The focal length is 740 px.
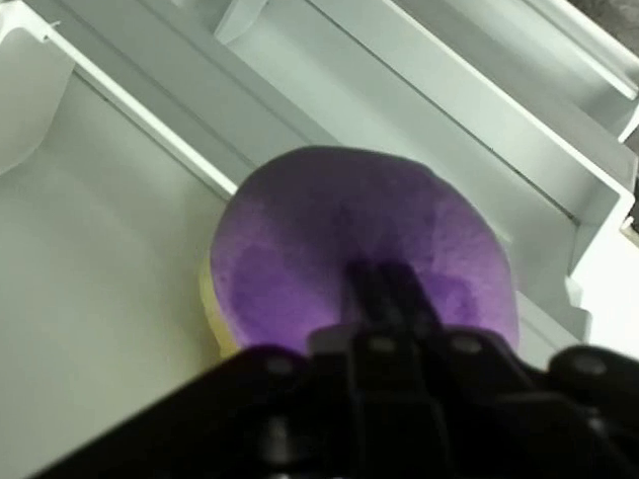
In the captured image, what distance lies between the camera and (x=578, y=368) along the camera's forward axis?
0.410 feet

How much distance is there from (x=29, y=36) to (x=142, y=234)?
0.17 metres

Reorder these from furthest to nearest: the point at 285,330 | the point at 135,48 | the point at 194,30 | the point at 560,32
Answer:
the point at 560,32, the point at 194,30, the point at 135,48, the point at 285,330

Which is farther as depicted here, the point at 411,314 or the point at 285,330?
the point at 285,330

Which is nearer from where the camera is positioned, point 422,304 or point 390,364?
point 390,364

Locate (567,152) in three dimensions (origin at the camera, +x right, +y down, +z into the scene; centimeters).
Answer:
(20.8, -7.4, 65.6)

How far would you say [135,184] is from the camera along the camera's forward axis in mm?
474

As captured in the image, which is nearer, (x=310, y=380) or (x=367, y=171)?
(x=310, y=380)

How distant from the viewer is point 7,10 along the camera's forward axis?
12.39 inches

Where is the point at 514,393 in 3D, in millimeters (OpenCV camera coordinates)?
(28, 23, 114)

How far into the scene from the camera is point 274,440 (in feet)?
0.40

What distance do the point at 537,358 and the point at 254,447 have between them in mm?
271

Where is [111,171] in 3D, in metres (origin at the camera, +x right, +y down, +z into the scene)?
(-0.136, -0.044, 0.473)

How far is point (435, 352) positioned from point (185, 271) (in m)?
0.37

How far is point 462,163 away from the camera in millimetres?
725

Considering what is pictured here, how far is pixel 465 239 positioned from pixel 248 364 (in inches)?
2.92

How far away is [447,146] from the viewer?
723 mm

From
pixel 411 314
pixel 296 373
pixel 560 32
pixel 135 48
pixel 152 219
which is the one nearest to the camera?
pixel 296 373

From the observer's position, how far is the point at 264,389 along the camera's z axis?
11.4cm

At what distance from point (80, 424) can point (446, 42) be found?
16.12 inches

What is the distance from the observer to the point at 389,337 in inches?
5.19

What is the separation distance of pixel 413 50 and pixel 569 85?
0.32 metres

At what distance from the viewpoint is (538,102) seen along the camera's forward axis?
0.64 metres
